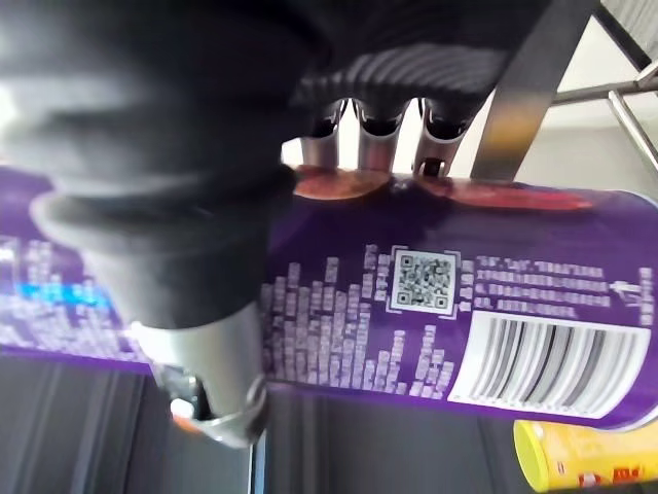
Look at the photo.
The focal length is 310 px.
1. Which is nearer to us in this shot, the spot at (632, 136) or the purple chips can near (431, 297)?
The purple chips can near (431, 297).
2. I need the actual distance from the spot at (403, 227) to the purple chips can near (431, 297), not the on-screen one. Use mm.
Roughly 20 millimetres.
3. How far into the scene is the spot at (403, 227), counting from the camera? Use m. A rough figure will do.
Roughly 0.09 metres.
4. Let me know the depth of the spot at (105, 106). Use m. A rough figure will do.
Roughly 0.04 metres.
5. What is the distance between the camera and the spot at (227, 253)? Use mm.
Roughly 55 millimetres.
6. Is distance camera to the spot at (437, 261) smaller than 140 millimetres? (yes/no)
Yes.
